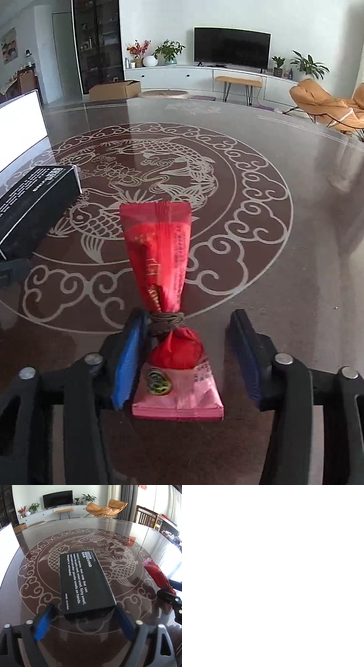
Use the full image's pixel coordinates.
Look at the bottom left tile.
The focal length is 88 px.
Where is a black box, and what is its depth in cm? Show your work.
Pixel: (84, 580)
Opposite edges: (60, 588), (107, 581)
Apparent size = sqrt((107 - 60)**2 + (588 - 581)**2) = 48 px
Actual size ~ 6.1 cm
Distance = focal length * actual size / apparent size = 88 * 6.1 / 48 = 11.2 cm
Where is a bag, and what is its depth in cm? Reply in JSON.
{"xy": [155, 573], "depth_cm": 12.3}
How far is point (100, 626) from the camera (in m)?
0.109
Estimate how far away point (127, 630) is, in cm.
7.0
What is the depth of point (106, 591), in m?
0.103
